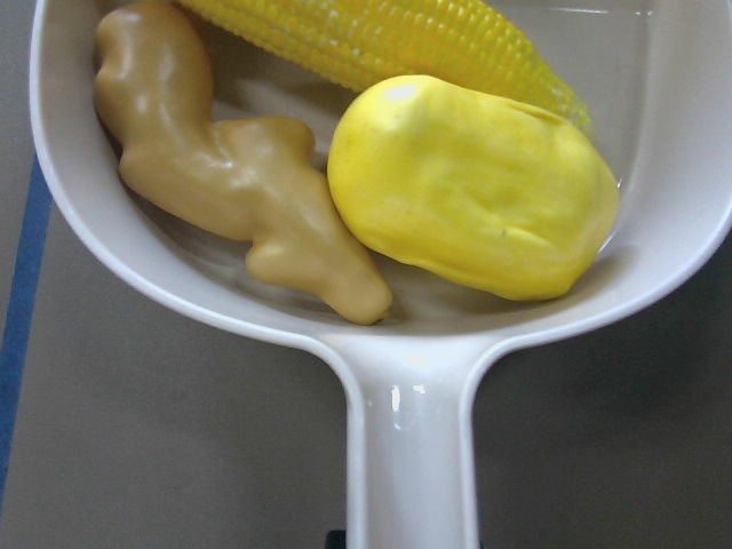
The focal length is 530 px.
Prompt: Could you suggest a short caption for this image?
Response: Play food in a white pan

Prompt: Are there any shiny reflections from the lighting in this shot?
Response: Yes, bright highlights show on the glossy surfaces of the items and the handle.

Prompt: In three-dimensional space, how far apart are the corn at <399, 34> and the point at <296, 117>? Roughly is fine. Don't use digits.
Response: Six centimetres.

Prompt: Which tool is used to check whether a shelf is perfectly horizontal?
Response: A spirit level

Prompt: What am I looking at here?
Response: A white pan-like container with a handle holds an ear of corn, a knobbly tan piece that looks like ginger, and a lumpy yellow object, all above a grey surface with a blue stripe.

